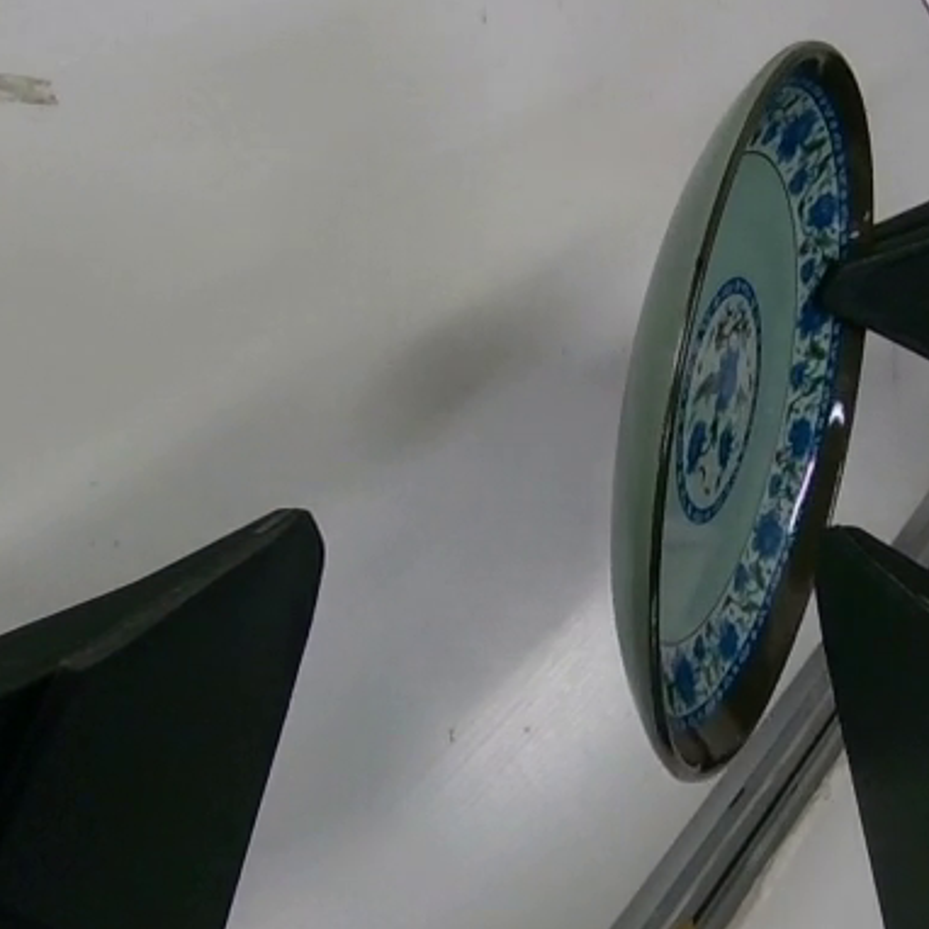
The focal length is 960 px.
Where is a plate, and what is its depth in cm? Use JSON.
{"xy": [742, 375], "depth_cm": 21.9}
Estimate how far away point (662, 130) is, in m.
0.49
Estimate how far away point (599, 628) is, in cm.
41.0
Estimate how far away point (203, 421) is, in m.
0.33
